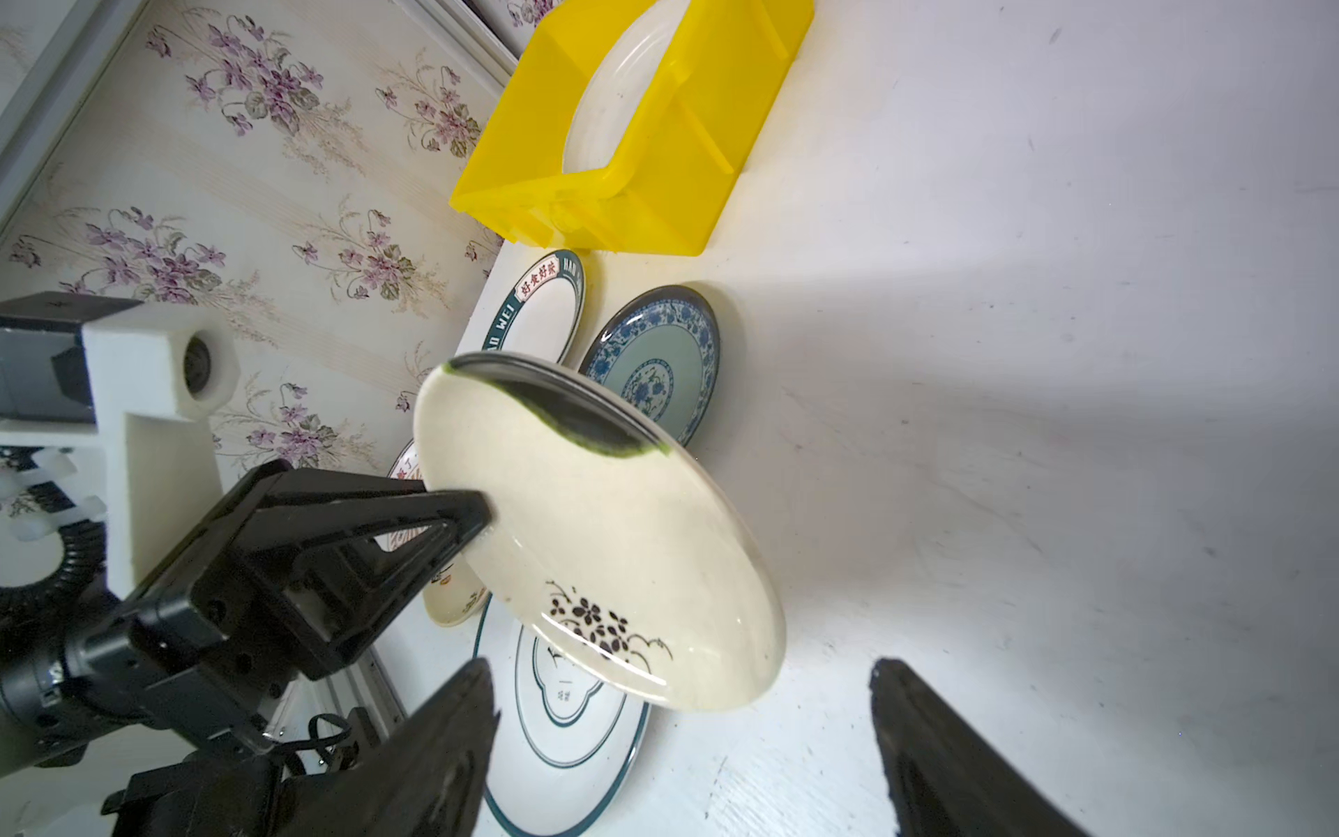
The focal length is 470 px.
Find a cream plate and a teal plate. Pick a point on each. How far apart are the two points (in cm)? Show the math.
Cream plate: at (616, 553), depth ≈ 17.6 cm
Teal plate: at (653, 358), depth ≈ 35.0 cm
Gap in the image plane ≈ 8.8 cm
Depth gap = 35.0 − 17.6 = 17.4 cm
Distance = √(gap in the image plane² + depth gap²) = √(8.8² + 17.4²) = 19.5 cm
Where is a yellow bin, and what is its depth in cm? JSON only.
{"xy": [648, 204], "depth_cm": 31.7}
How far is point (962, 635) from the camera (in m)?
0.178
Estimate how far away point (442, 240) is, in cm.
67.5
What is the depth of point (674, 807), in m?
0.228
